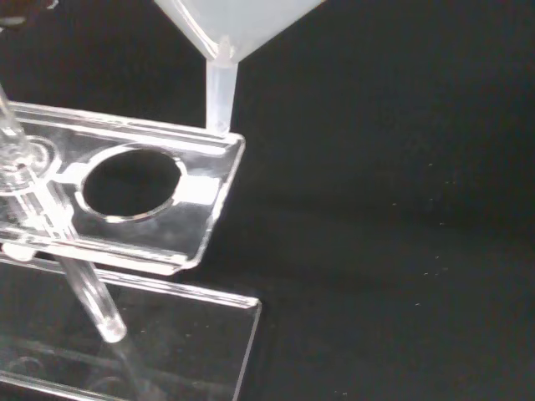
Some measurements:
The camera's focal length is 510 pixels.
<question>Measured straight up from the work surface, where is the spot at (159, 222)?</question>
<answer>7.3 inches</answer>
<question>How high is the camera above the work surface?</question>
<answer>13.9 inches</answer>
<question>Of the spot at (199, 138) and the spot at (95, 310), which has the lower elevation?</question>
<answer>The spot at (95, 310)</answer>
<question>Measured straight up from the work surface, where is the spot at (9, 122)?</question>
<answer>8.1 inches</answer>
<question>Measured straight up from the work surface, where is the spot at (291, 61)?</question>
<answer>0.0 inches</answer>
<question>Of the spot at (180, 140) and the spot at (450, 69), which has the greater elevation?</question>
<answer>The spot at (180, 140)</answer>
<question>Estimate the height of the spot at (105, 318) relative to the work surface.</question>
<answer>1.4 inches</answer>
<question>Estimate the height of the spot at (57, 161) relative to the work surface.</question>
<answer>7.3 inches</answer>
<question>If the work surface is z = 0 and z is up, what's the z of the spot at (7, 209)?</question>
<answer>7.2 inches</answer>
